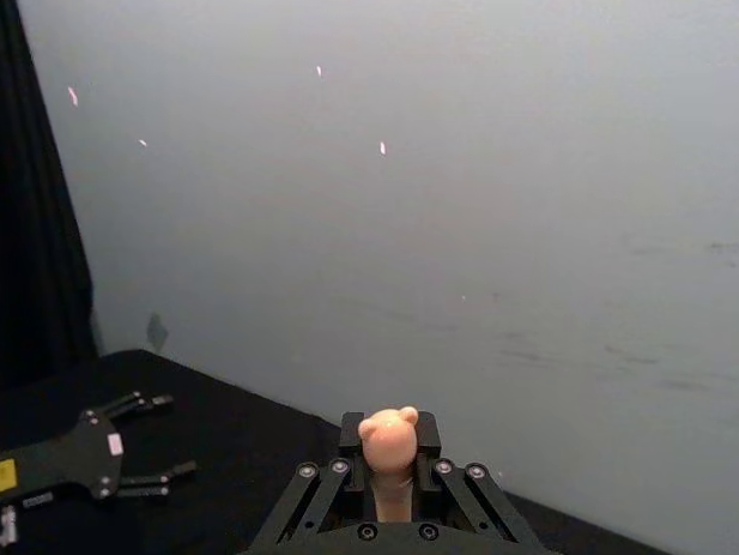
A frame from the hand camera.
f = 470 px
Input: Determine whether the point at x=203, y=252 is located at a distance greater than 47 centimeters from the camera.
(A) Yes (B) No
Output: A
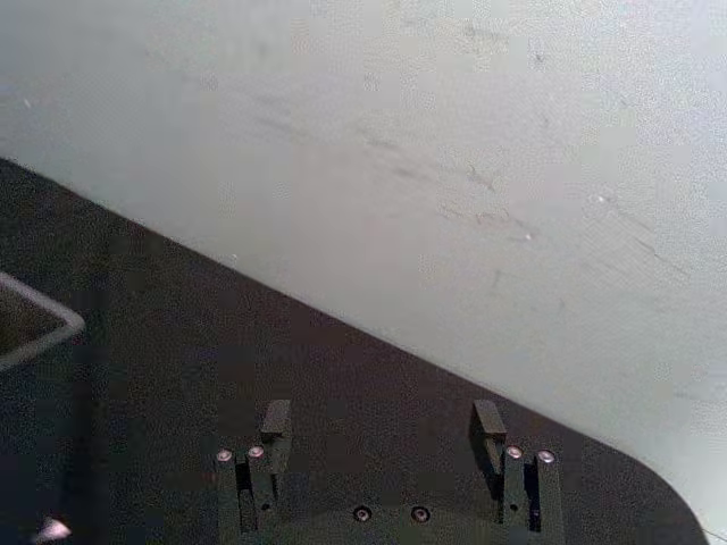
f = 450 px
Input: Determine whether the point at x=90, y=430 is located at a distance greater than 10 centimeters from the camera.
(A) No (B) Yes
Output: B
